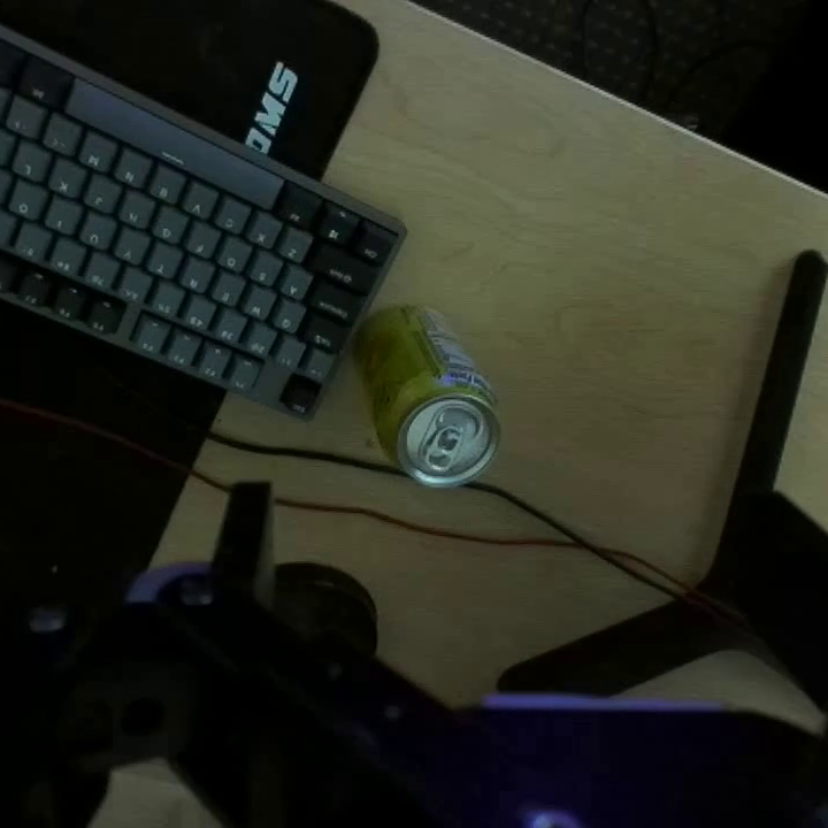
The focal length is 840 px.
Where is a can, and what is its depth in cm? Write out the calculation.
Position in the image: (430, 395)
Edges: (371, 413), (483, 376)
Apparent size = sqrt((483 - 371)**2 + (413 - 376)**2) = 118 px
Actual size ~ 6.5 cm
Depth = focal length * actual size / apparent size = 840 * 6.5 / 118 = 46.3 cm
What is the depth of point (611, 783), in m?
0.08
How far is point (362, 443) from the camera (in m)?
0.57
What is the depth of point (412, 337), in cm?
48.3
